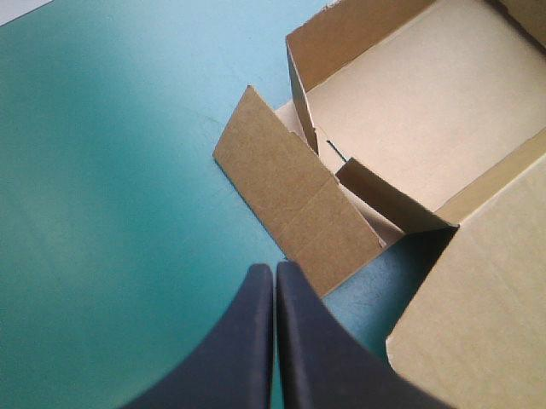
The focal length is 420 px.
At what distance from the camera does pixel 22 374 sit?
1.217ft

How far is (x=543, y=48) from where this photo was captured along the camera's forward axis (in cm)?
42.0

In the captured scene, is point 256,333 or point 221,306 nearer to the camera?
point 256,333

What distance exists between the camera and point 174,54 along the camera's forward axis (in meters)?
0.449

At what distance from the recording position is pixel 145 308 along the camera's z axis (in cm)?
38.3

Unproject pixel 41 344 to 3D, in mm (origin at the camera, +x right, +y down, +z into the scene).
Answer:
(-202, 143, 378)

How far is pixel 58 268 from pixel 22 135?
14.8 centimetres

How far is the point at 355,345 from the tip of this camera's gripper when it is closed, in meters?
0.046

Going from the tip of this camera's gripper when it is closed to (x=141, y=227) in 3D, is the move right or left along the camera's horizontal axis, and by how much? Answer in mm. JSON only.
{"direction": "left", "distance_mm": 123}

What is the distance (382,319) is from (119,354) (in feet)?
0.765

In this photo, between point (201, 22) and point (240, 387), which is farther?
point (201, 22)

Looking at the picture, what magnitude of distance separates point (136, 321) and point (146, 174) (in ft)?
0.451

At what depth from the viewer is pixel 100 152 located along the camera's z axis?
0.424 m

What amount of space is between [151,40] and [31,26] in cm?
14.1

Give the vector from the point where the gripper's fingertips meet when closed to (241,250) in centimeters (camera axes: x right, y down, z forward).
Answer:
(-2.7, 3.1, 26.7)

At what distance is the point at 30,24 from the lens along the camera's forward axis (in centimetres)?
47.7

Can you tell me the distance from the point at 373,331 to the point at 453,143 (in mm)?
189

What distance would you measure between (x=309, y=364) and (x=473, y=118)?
0.395 meters

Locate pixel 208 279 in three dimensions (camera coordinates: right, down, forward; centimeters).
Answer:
(-5.5, 8.7, 38.1)

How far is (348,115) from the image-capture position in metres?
0.416

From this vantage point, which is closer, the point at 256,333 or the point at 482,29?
the point at 256,333

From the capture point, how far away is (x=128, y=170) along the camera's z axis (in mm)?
417

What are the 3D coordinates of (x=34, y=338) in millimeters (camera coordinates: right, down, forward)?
(-209, 139, 380)

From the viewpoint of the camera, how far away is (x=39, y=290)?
39.1 centimetres

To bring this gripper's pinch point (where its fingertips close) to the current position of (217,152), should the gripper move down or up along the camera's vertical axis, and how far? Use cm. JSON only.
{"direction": "up", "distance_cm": 6.2}
